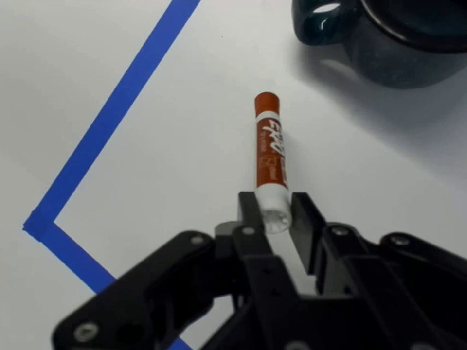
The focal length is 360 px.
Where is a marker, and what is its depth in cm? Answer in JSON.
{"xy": [273, 190], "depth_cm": 17.1}
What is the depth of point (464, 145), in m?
0.252
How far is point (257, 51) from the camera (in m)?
0.294
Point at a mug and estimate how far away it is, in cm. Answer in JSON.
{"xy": [411, 40], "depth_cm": 18.0}
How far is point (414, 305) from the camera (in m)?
0.084
